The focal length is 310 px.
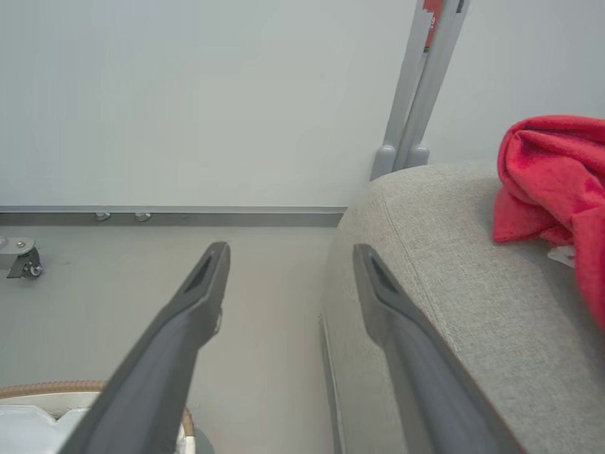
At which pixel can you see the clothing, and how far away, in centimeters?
[601,202], 18.8 centimeters

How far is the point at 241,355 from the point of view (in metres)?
0.495

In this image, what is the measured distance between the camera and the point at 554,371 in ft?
0.583

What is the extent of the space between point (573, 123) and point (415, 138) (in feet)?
1.255

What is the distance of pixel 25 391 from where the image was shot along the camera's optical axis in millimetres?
307

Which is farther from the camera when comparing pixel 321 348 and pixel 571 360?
pixel 321 348

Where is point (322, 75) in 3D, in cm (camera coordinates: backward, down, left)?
(-50.0, -24.6, -3.4)

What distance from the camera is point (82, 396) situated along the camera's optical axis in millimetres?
323

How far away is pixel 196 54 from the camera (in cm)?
45.7

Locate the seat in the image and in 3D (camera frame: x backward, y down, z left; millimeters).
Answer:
(475, 303), at (-219, 52, -118)

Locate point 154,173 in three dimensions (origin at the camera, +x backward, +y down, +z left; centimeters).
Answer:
(-58.4, -10.5, 29.0)

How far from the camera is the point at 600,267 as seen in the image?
17.6 cm

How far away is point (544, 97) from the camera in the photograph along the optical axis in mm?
548

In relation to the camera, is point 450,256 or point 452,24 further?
point 452,24

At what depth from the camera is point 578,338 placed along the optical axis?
18.8cm

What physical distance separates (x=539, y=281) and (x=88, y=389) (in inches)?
17.23

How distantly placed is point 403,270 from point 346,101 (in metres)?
0.368

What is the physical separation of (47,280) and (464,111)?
0.846 metres
